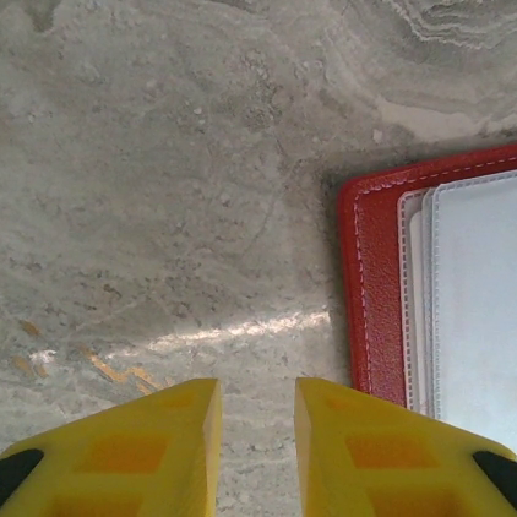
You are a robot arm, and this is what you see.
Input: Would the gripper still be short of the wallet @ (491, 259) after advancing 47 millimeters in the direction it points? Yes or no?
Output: no
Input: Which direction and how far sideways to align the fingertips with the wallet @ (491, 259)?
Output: 6 centimeters right, more or less.
